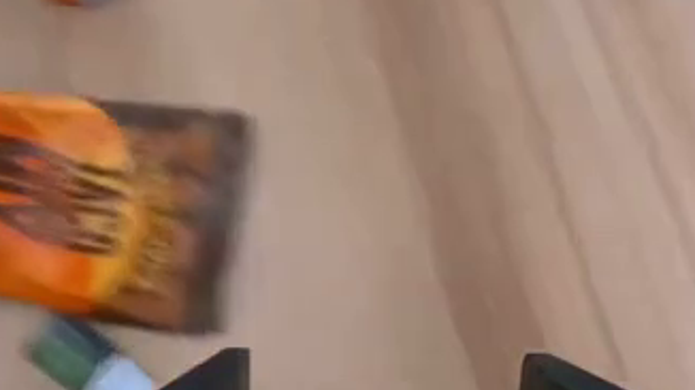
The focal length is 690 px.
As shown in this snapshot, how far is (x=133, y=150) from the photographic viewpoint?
0.795ft

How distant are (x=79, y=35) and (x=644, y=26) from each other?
218mm

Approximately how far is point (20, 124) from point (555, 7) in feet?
0.67

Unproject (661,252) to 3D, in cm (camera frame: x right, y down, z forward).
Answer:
(11.3, 2.1, 24.9)

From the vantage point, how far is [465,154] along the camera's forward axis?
256 mm

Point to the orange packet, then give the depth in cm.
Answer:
[33, 201], 22.3 cm

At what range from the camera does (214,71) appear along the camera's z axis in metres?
0.26

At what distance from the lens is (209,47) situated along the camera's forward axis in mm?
262

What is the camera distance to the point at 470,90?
0.27 metres

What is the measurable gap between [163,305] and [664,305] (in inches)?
6.81

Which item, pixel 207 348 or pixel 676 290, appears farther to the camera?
pixel 676 290

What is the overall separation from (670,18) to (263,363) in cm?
20.9

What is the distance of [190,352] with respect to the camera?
8.77 inches

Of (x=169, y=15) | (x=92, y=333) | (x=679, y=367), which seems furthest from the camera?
(x=169, y=15)

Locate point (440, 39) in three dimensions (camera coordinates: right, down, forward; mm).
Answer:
(35, -59, 272)

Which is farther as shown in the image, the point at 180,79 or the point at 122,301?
the point at 180,79

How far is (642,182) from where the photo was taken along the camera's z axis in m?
0.26

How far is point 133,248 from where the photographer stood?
0.23 m
